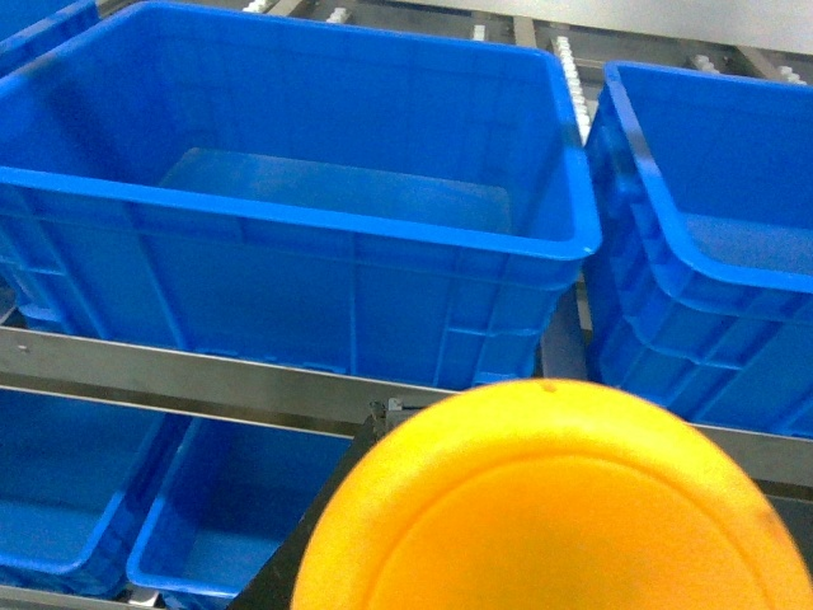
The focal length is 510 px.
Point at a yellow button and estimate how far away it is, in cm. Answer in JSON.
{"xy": [559, 510], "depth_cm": 6.9}
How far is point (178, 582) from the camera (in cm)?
65.1
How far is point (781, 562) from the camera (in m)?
0.067
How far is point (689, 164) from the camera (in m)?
0.565
